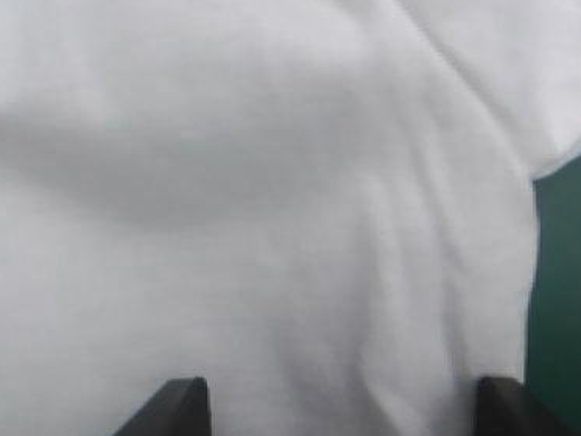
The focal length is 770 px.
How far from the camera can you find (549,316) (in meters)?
0.123

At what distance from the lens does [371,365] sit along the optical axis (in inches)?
4.99

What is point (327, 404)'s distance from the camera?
128 millimetres

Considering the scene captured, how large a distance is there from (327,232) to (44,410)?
0.191 feet

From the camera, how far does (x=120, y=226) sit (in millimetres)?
130

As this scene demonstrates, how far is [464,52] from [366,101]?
17 millimetres

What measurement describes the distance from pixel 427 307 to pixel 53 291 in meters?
0.063

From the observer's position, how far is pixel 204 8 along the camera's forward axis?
0.125 meters

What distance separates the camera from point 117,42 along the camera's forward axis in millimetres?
127

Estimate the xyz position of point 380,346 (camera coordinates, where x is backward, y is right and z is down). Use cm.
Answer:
(-12.6, 1.5, 2.1)

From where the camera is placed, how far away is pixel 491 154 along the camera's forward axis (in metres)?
0.121

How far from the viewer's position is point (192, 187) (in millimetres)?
128

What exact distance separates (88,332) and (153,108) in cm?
4.0

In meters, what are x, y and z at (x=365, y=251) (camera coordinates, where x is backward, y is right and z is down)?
(-0.125, 0.012, 0.005)

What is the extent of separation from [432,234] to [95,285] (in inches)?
2.25

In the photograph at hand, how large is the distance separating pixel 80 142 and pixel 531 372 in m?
0.084

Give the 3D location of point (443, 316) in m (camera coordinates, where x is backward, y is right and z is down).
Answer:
(-0.124, 0.025, 0.016)

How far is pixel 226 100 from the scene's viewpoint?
12.6 cm
